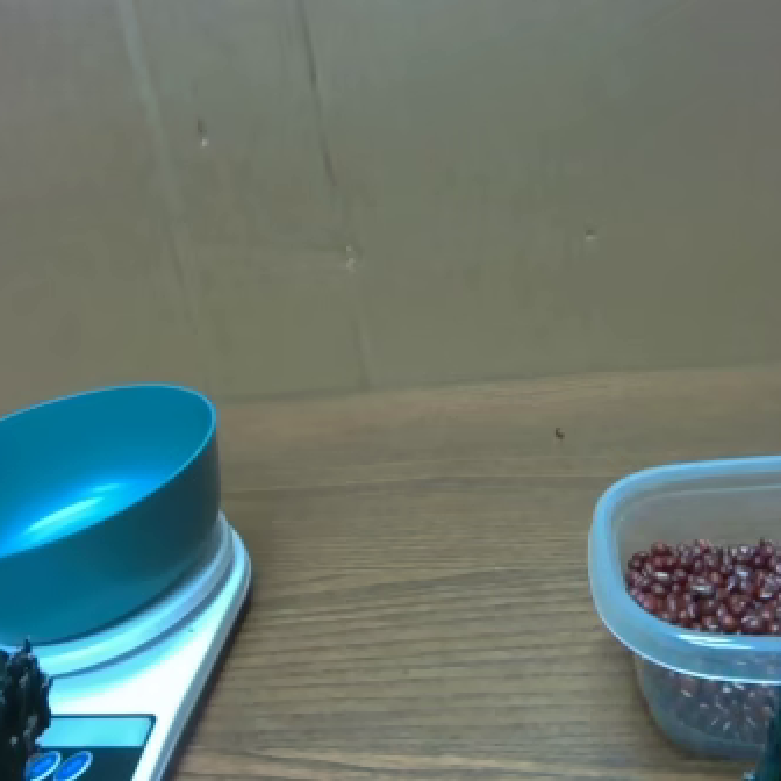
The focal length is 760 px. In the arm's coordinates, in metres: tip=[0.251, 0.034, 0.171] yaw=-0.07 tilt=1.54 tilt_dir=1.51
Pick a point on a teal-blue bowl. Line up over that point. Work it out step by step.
Teal-blue bowl: at (52, 512)
Spot straight below the gripper: below the image
Error right in the image ≈ -0.233 m
Error up in the image ≈ 0.290 m
Image right, in the arm's axes = (cos(yaw), sin(yaw)) = (cos(-0.07), sin(-0.07)) = (0.998, -0.070)
Image up, in the arm's axes = (-sin(yaw), cos(yaw)) = (0.070, 0.998)
Move = error right × image right + error up × image up = -0.233 × (0.998, -0.070) + 0.290 × (0.070, 0.998) = (-0.212, 0.306) m
New position = tip + move = (0.251, 0.034) + (-0.212, 0.306) = (0.039, 0.340) m
Length of the move = √((-0.212)² + 0.306²) = 0.372 m
Lined up before the move (within 0.02 m)? 0.372 ≥ 0.02, so no
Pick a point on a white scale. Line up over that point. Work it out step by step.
White scale: at (122, 700)
Spot straight below the gripper: below the image
Error right in the image ≈ -0.154 m
Error up in the image ≈ 0.168 m
Image right, in the arm's axes = (cos(yaw), sin(yaw)) = (cos(-0.07), sin(-0.07)) = (0.998, -0.070)
Image up, in the arm's axes = (-sin(yaw), cos(yaw)) = (0.070, 0.998)
Move = error right × image right + error up × image up = -0.154 × (0.998, -0.070) + 0.168 × (0.070, 0.998) = (-0.142, 0.178) m
New position = tip + move = (0.251, 0.034) + (-0.142, 0.178) = (0.109, 0.212) m
Length of the move = √((-0.142)² + 0.178²) = 0.228 m
Lined up before the move (within 0.02 m)? 0.228 ≥ 0.02, so no
